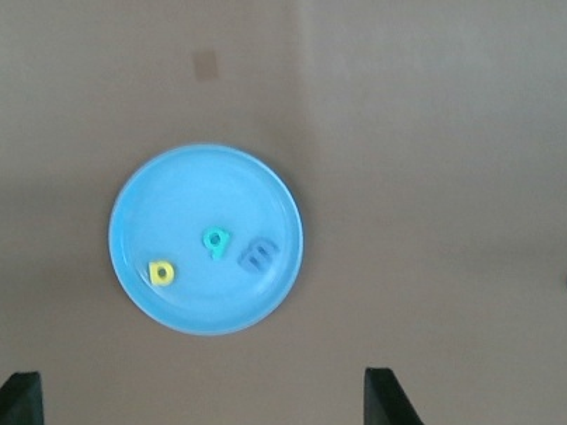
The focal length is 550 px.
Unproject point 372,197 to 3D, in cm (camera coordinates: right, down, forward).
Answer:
(9.3, -1.7, 58.3)

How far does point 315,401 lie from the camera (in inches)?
24.51

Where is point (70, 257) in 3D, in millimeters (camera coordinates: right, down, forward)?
(-227, 48, 569)

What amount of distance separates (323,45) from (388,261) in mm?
238

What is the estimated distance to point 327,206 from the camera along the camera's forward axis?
1.906 ft

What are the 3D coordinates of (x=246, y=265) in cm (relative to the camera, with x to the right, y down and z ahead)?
(-4.0, 5.6, 57.9)

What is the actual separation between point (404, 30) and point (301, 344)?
0.350m

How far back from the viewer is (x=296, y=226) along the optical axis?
56.2 cm

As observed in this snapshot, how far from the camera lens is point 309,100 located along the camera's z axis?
557 mm

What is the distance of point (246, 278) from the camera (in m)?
0.583

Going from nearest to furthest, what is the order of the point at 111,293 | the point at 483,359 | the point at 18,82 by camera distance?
the point at 18,82, the point at 111,293, the point at 483,359

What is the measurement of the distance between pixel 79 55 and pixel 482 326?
517 millimetres

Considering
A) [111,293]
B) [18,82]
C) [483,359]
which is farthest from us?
[483,359]

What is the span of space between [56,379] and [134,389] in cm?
8.6

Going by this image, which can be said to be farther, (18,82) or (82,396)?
(82,396)

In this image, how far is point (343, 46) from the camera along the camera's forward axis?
549 mm

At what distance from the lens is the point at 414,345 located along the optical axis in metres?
0.619

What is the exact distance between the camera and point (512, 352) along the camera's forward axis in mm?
630

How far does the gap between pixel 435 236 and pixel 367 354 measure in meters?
0.149

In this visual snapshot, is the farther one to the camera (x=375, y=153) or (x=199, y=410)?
(x=199, y=410)

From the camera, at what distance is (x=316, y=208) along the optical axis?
58.0 centimetres

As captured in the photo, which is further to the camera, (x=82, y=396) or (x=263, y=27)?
(x=82, y=396)

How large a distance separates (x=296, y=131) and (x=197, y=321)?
8.91 inches
